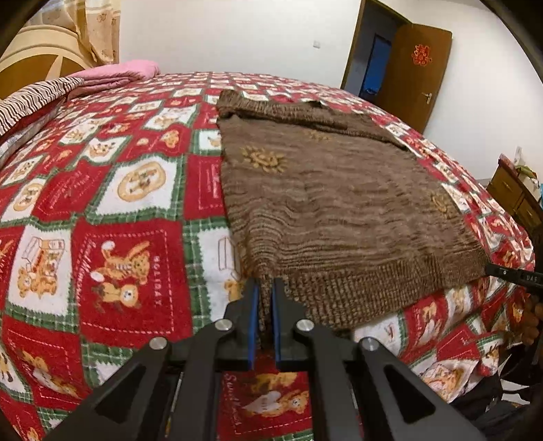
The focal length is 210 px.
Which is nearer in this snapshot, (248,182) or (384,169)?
(248,182)

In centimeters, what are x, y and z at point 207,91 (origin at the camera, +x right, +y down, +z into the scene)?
(-17.2, -35.9, 48.9)

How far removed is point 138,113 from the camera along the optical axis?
0.339 m

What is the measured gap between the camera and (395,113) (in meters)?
2.317

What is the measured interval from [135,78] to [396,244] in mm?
1168

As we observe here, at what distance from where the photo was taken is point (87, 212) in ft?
0.434

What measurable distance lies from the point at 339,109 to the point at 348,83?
4.010m

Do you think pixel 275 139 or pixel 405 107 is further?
pixel 405 107

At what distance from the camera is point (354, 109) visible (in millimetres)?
662

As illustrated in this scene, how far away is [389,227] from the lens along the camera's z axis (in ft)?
0.626

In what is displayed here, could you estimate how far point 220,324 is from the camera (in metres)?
0.072

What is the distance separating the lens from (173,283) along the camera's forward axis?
0.406 feet

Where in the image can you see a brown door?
(418, 68)

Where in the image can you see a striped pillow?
(25, 103)

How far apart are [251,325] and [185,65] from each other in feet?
7.575

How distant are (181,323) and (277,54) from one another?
2.481m

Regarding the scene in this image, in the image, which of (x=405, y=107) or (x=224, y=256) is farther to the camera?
(x=405, y=107)

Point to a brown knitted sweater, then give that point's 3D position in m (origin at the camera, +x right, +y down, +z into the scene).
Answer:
(339, 203), at (0.065, -0.017, 0.194)

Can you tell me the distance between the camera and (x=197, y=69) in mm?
1623

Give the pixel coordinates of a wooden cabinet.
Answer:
(515,193)

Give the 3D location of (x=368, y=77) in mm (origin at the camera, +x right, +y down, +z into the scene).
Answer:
(2085, -3091, 3411)
